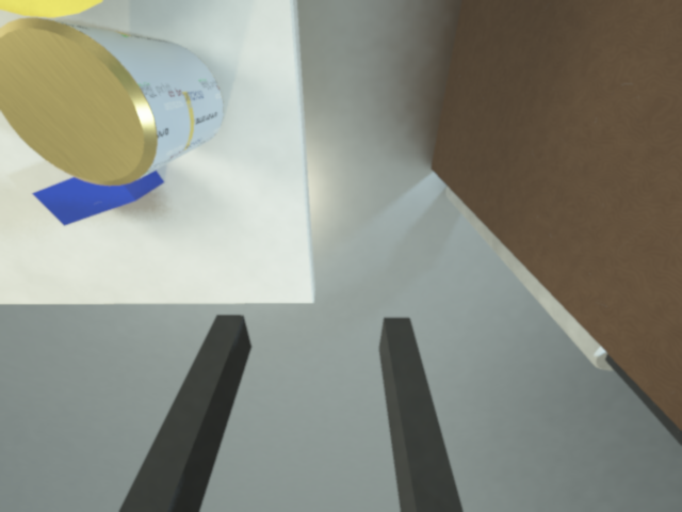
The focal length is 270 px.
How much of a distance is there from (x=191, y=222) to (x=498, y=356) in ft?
5.315

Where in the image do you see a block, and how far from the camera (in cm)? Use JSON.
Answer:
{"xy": [92, 197], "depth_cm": 22.5}

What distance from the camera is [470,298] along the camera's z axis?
47.56 inches

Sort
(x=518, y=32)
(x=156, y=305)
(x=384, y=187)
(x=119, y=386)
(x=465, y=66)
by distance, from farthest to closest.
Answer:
(x=119, y=386)
(x=156, y=305)
(x=384, y=187)
(x=465, y=66)
(x=518, y=32)

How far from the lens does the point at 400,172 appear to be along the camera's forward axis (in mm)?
895

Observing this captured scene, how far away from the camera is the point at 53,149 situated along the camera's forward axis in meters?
0.143

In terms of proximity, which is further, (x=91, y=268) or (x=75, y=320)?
(x=75, y=320)

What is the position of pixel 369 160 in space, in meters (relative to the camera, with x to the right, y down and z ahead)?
(0.090, -0.304, 0.873)

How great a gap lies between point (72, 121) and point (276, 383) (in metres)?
1.645

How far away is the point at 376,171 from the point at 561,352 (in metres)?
1.399

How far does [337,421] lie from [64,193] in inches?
77.59

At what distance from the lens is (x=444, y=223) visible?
1.001m

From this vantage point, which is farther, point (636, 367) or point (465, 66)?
point (465, 66)

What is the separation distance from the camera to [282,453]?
207.9 cm

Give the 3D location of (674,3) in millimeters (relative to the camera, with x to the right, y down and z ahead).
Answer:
(299, -226, 246)

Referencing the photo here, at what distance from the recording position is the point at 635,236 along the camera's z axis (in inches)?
10.94

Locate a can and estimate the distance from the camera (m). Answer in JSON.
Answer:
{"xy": [104, 98], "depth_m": 0.130}

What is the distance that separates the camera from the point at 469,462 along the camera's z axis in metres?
2.204

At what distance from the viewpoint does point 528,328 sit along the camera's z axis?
132.1cm
